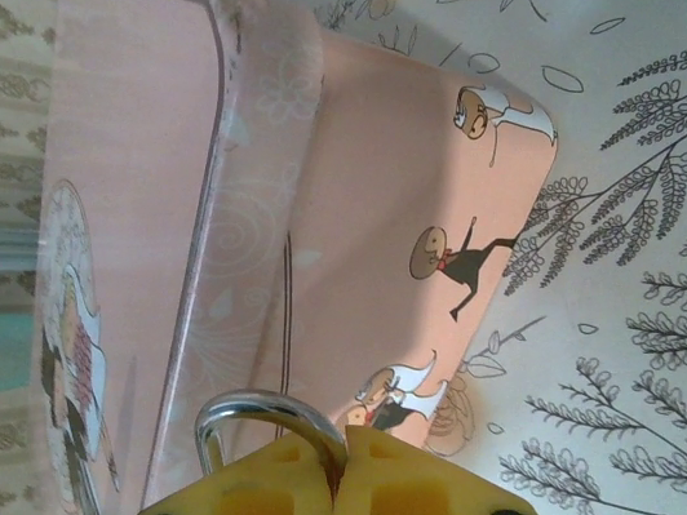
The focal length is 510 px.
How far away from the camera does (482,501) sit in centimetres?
6.6

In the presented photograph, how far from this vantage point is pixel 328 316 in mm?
99

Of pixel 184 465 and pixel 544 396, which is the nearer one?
pixel 184 465

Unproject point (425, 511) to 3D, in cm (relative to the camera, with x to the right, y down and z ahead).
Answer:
(1.2, 3.6, 7.2)

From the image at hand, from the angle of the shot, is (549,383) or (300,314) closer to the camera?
(300,314)

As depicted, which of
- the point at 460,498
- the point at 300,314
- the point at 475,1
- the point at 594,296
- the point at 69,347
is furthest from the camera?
the point at 69,347

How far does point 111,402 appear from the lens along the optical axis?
11.9 centimetres

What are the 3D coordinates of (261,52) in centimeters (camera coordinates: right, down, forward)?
(-1.1, -2.8, 7.0)

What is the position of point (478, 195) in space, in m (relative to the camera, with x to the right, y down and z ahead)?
(0.029, -0.013, 0.110)

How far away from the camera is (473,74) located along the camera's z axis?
0.143 metres

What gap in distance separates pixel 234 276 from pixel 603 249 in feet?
0.270

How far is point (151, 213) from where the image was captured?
0.095 meters

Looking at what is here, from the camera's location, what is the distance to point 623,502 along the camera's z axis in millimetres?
109

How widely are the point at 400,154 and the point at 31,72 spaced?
51.0cm

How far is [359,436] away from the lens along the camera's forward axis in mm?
86

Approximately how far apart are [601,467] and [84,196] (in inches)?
5.92

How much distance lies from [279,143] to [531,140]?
0.217 ft

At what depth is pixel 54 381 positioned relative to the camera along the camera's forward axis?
18.6 cm

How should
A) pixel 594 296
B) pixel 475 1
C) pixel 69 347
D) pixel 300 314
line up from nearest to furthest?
pixel 300 314 → pixel 594 296 → pixel 475 1 → pixel 69 347

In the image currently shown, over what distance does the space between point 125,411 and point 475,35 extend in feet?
0.435

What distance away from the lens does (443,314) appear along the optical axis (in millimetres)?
123

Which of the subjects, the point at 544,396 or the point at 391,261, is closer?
the point at 391,261

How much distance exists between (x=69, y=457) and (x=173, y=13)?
0.151 meters
